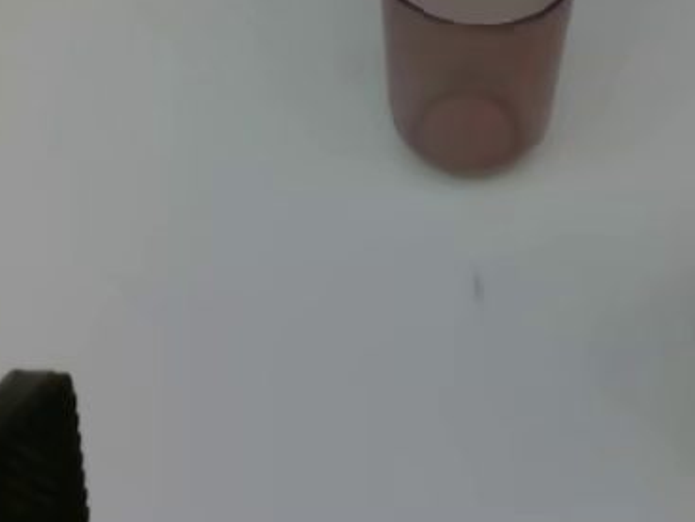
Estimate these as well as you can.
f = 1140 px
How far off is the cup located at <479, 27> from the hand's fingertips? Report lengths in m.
approx 0.238 metres
